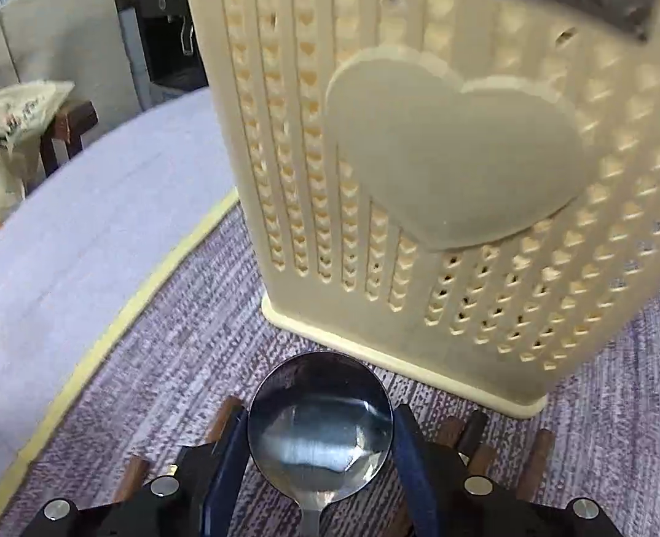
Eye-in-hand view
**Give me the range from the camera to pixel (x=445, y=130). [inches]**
2.8 inches

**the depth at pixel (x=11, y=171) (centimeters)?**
34.7 centimeters

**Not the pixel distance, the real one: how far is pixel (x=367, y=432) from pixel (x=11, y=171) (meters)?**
0.518 meters

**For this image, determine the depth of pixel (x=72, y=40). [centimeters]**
65.9 centimeters

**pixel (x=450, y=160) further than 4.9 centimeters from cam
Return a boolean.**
True

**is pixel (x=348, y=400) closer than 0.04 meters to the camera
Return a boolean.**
False

